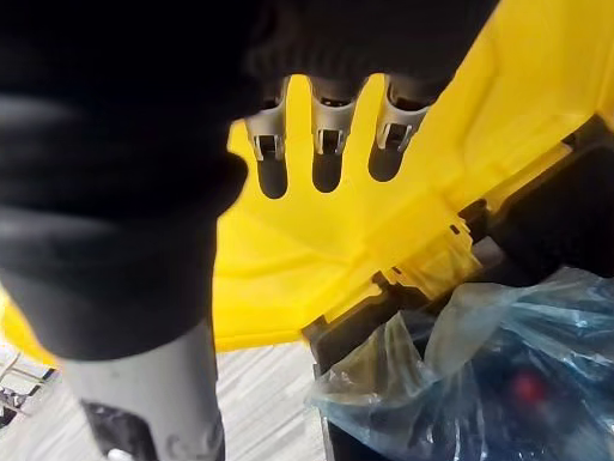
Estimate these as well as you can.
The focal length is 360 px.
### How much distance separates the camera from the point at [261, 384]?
101.9 cm

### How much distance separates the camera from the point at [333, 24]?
6.1 cm

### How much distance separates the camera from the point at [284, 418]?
88.8 cm

